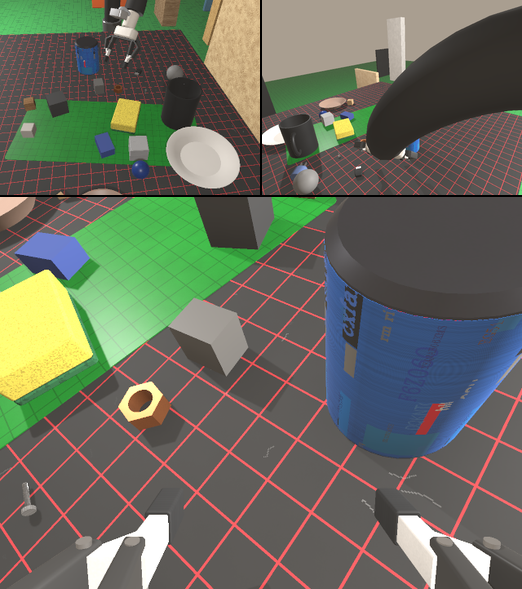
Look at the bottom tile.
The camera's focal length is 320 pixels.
What's the fingertip-to-target distance if the target is the sponge at (40, 338)?
199 millimetres.
whats the distance to the block at (210, 336) from the gripper fingers
103 millimetres.
What planar move lines the claw up with the bolt at (27, 506), no forward motion?
Left by 143 millimetres and down by 22 millimetres.
aligned with the nut at (140, 399) within 50 millimetres?
No.
Going 60 millimetres along the direction the fingers point: short of the nut at (140, 399) still?
Yes.
Distance from the jaw tips to the bolt at (27, 506) along the approach axis?
40 millimetres.
